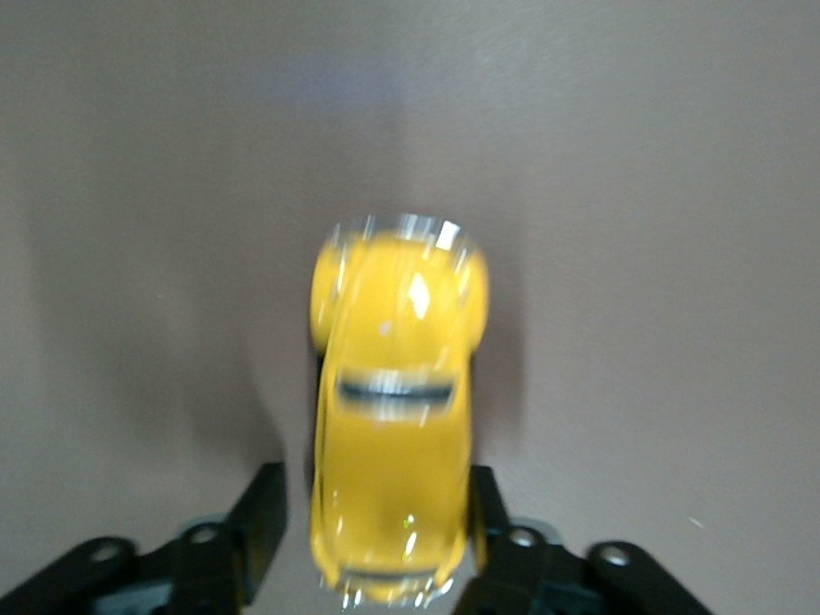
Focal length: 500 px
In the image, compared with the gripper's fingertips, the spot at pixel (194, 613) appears lower.
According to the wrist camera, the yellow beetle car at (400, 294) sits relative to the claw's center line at 68 mm up.
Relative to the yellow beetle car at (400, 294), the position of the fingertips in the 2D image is lower.
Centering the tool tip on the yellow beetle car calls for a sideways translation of 7 mm right.
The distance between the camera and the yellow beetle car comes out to 126 mm.
